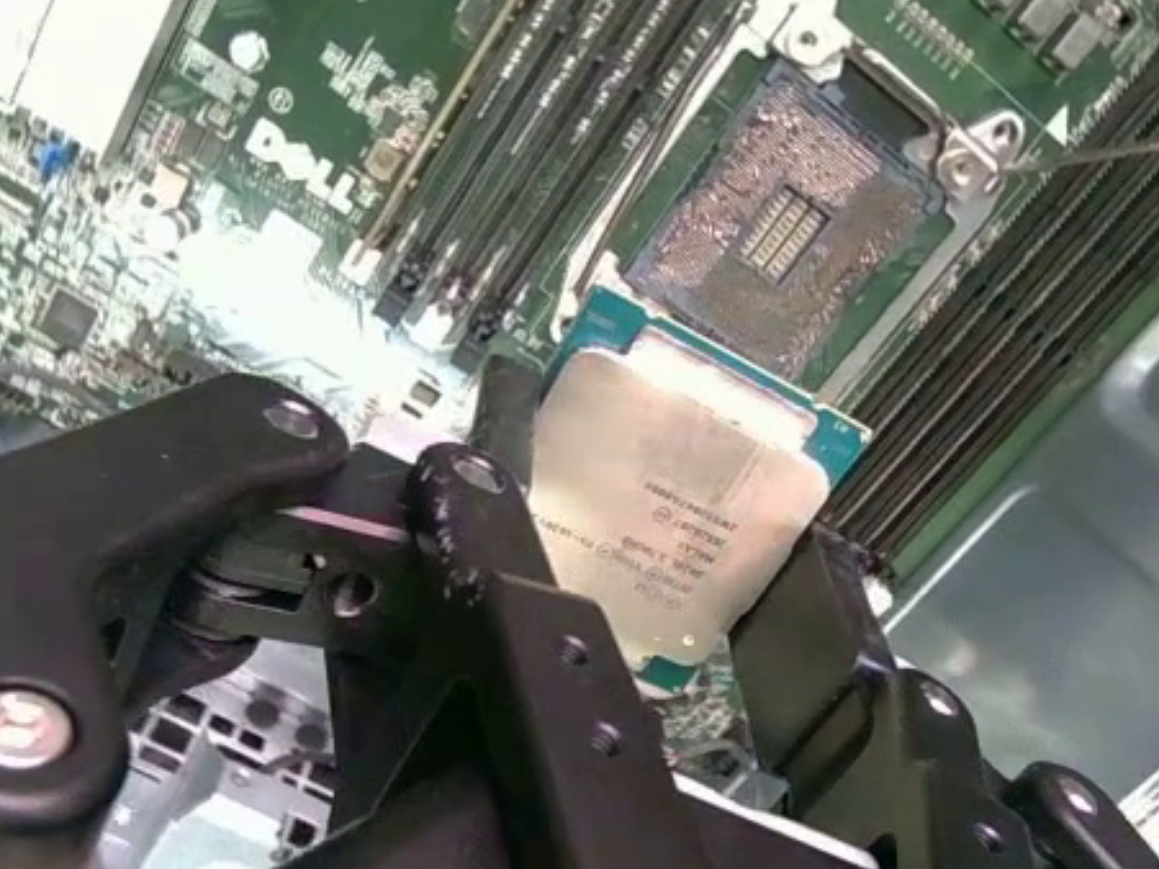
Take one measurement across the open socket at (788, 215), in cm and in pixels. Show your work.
Physical size ≈ 4.9 cm
Edge pixels: (710, 159), (875, 278)
Size in pixels = √((875 − 710)² + (278 − 159)²) = 203 px
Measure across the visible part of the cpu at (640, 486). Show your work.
Physical size ≈ 4.2 cm
Edge pixels: (534, 420), (776, 571)
Size in pixels = √((776 − 534)² + (571 − 420)²) = 285 px
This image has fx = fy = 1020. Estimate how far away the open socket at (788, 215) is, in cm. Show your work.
Distance from the camera = focal length × physical size ÷ size in pixels = 1020 × 4.9 ÷ 203 = 24.6 cm
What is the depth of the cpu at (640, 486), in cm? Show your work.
Distance from the camera = focal length × physical size ÷ size in pixels = 1020 × 4.2 ÷ 285 = 15.0 cm
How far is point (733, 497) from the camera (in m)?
0.143
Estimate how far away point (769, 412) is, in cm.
13.9
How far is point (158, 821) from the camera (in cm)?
22.3
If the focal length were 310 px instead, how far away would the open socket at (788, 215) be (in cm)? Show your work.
Distance from the camera = focal length × physical size ÷ size in pixels = 310 × 4.9 ÷ 203 = 7.5 cm
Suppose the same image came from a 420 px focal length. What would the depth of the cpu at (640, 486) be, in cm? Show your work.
Distance from the camera = focal length × physical size ÷ size in pixels = 420 × 4.2 ÷ 285 = 6.2 cm
